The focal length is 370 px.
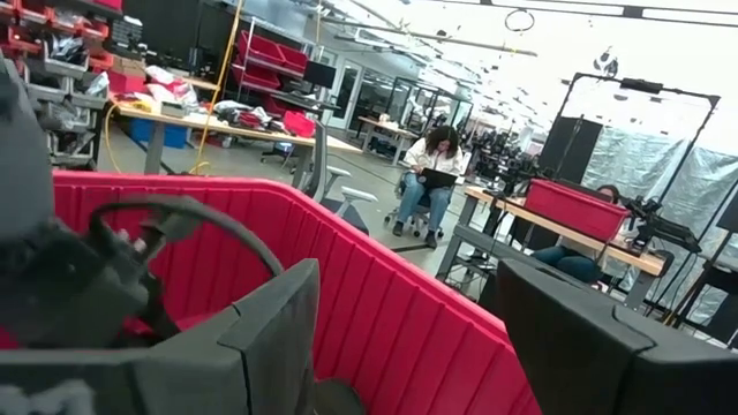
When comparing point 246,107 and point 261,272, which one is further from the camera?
point 246,107

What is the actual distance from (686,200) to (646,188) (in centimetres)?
35.2

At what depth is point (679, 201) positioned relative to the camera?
3.40 meters

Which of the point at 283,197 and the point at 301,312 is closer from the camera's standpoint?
the point at 301,312

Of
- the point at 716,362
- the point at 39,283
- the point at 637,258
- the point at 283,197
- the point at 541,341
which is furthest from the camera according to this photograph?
the point at 637,258

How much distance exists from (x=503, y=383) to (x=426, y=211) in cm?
326.5

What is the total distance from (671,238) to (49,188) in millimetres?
2836

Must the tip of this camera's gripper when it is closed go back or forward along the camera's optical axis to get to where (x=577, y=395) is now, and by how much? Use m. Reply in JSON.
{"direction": "back", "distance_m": 0.039}

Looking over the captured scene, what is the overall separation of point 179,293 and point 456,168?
10.361ft

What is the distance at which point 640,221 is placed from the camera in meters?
2.36

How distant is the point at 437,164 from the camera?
3.38 metres

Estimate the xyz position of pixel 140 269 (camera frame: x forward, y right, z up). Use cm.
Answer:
(22.9, -14.2, -3.7)

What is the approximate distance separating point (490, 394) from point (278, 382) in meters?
0.30

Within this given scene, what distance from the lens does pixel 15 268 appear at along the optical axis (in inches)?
7.69

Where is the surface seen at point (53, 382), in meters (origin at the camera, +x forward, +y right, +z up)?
(0.035, -0.030, -0.017)

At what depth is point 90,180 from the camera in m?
0.36

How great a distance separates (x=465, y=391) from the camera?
1.106ft

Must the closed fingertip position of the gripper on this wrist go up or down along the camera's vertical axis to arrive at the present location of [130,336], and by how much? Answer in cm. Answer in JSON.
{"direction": "down", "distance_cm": 6.4}

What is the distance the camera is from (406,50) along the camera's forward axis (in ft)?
17.70

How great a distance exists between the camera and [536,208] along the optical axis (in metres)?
2.43

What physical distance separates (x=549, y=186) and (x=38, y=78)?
2.72 metres

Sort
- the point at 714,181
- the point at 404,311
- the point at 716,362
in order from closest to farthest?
1. the point at 716,362
2. the point at 404,311
3. the point at 714,181

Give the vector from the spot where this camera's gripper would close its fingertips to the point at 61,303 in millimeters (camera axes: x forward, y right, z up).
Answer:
(94, -181, -34)

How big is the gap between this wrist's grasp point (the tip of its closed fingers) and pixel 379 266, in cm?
29.3

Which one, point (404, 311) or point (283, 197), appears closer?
point (404, 311)

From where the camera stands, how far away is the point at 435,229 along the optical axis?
11.487 ft

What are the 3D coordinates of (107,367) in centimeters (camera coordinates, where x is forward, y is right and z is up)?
(3.5, -2.5, -1.5)
